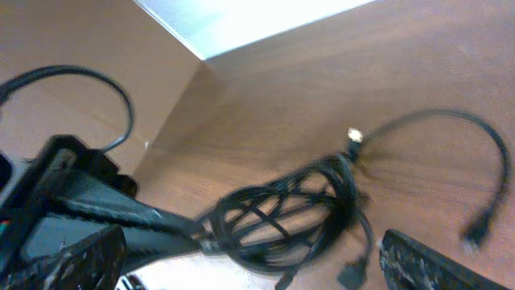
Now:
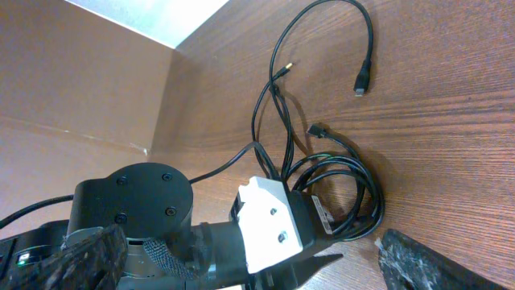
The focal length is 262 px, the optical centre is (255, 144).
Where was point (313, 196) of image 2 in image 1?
moved
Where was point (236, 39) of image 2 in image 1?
[270, 70]
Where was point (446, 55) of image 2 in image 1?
[461, 138]
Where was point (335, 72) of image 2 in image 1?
[361, 125]
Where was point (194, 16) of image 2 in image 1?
[234, 38]
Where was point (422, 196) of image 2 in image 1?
hidden
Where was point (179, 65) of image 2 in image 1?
[204, 76]
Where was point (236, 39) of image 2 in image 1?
[271, 70]
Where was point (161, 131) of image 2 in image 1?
[168, 130]
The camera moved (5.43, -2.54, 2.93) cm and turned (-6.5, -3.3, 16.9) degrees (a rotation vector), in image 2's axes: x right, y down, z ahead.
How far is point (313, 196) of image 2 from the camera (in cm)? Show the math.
In image 1: it moved, so can't triangulate
Depth ~ 20.0 cm
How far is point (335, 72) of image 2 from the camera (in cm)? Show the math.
In image 1: (361, 125)
Lens distortion: small
Without the rotation = (361, 125) rotated by (6.5, 3.3, -16.9) degrees = (366, 60)
Disparity in x = 366 - 335 = 31 px
Pixels from centre = 366 - 255 = 111 px
Depth = (focal length * move right - pixels from centre * move ahead) / disparity = (262 * 5.43 - 111 * 2.93) / 31 = (1422.66 - 325.23) / 31 = 1097.43 / 31 = 35.4 cm
